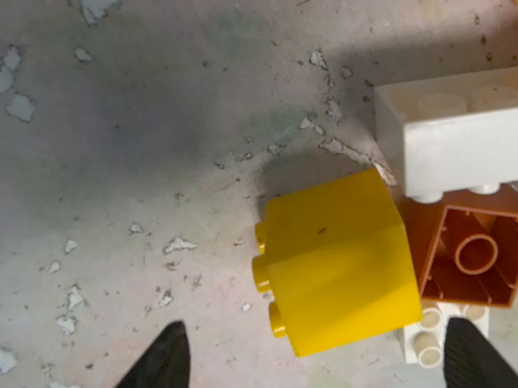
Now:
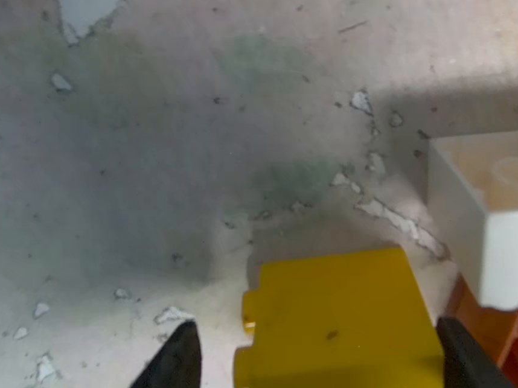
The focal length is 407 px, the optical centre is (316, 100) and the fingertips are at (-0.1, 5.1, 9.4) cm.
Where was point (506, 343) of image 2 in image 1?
[436, 236]
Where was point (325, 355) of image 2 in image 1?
[319, 243]
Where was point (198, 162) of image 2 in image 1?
[193, 114]
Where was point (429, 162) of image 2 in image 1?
[375, 105]
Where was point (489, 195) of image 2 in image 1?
[411, 116]
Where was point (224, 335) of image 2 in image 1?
[221, 261]
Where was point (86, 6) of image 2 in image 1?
out of view
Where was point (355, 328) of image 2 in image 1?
[340, 223]
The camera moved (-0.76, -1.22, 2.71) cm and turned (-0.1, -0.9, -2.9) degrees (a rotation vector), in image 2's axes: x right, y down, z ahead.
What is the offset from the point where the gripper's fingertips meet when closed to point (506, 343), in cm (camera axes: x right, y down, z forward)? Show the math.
Match in image 1: (436, 236)
Lens distortion: small
Corrected for the turn = (436, 236) rotated by (0.1, 0.9, 2.9) degrees = (436, 242)
Shift in y = 242 - 343 = -101 px
Pixels from centre = 242 - 100 = 142 px
Depth = (focal length × move down - pixels from centre × move ahead) / shift = (407 × (-1.22) - 142 × 2.71) / (-101) = (-496.54 - 384.82) / (-101) = -881.36 / (-101) = 8.7 cm
Right of the camera ≈ 4.1 cm
Down from the camera ≈ 4.9 cm
Offset = (right, down, depth) - fingertips = (4.1, 4.9, 8.7) - (-0.1, 5.1, 9.4) = (4.2, -0.2, -0.7) cm
Would closing now pinch that exact spot? maybe
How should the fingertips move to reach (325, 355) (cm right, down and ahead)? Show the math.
Match in image 1: (319, 243)
Lens distortion: small
Corrected for the turn = (319, 243) rotated by (0.1, 0.9, 2.9) degrees = (318, 242)
Shift in y = 242 - 355 = -113 px
Pixels from centre = 242 - 100 = 142 px
Depth = (focal length × move down - pixels from centre × move ahead) / shift = (407 × (-1.22) - 142 × 2.71) / (-113) = (-496.54 - 384.82) / (-113) = -881.36 / (-113) = 7.8 cm
Right of the camera ≈ 0.2 cm
Down from the camera ≈ 4.5 cm
Offset = (right, down, depth) - fingertips = (0.2, 4.5, 7.8) - (-0.1, 5.1, 9.4) = (0.3, -0.6, -1.6) cm
Would closing now pinch that exact spot? maybe
